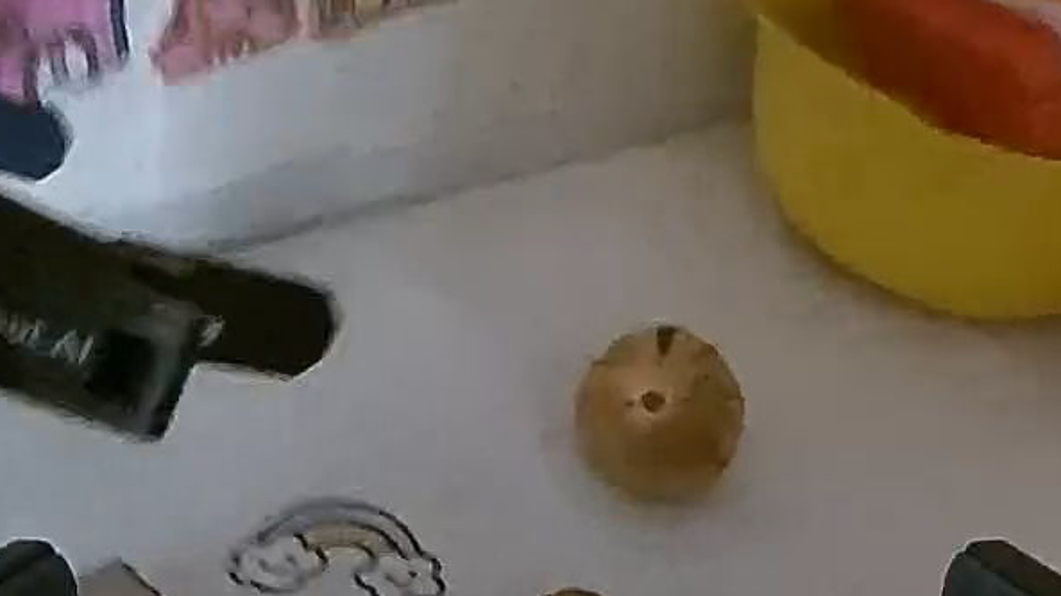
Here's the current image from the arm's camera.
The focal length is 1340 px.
**Planning a pinch grasp: is the brown fruit at <657, 407> narrower than the 0.09 m finger gap? Return a boolean.**
True

